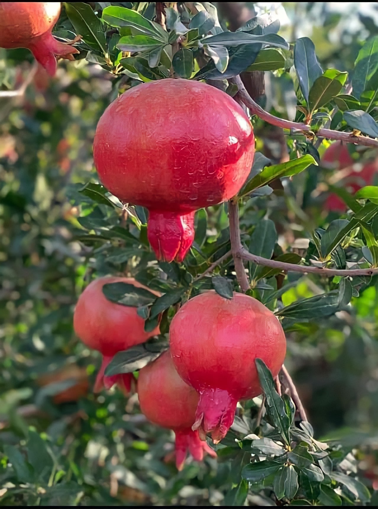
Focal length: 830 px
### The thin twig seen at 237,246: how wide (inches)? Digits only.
0.3

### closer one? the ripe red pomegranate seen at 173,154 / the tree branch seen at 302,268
ripe red pomegranate

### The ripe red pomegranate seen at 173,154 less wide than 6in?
yes

